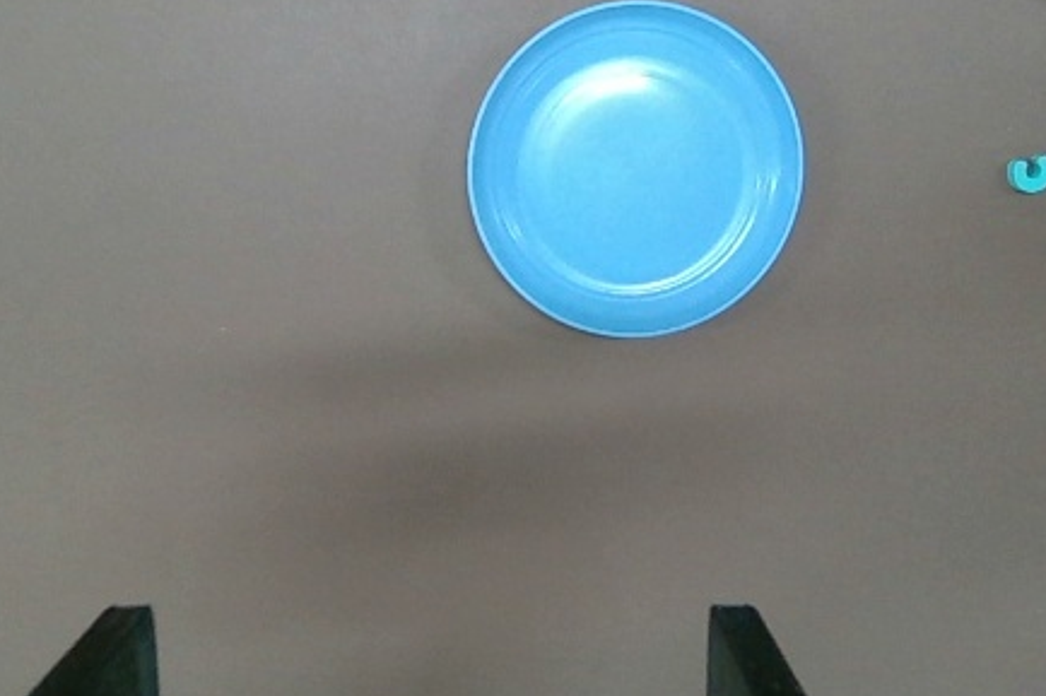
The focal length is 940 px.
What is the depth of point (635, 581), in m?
0.61
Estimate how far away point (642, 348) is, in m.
0.59
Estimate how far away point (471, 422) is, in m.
0.59
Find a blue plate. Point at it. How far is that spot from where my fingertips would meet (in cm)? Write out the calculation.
Where the fingertips would meet: pixel (435, 625), depth ≈ 16.4 cm
Blue plate: pixel (635, 172), depth ≈ 56.4 cm
Ahead = object depth - fingertip depth = 56.4 - 16.4 = 40.0 cm
Right of the fingertips ≈ 9.5 cm
Down from the fingertips ≈ -12.3 cm
Distance = sqrt(ahead^2 + right^2 + down^2) = sqrt(40.0^2 + 9.5^2 + (-12.3)^2) = 42.9 cm
